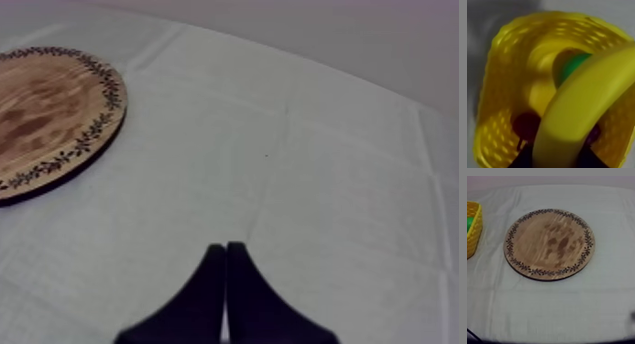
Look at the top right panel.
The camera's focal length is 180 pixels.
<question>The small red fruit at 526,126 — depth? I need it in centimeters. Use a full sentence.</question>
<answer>Seen from the camera, the small red fruit at 526,126 lies at a depth of 28.2 cm.</answer>
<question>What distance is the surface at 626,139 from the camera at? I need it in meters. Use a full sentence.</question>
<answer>Seen from the camera, the surface at 626,139 lies at a depth of 0.213 m.</answer>
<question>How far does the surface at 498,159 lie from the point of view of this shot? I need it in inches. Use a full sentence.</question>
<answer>The estimated depth of the surface at 498,159 from the camera is 9.2 in.</answer>
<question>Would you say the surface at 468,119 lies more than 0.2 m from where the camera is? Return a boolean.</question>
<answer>true</answer>
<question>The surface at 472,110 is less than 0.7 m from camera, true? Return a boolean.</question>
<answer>true</answer>
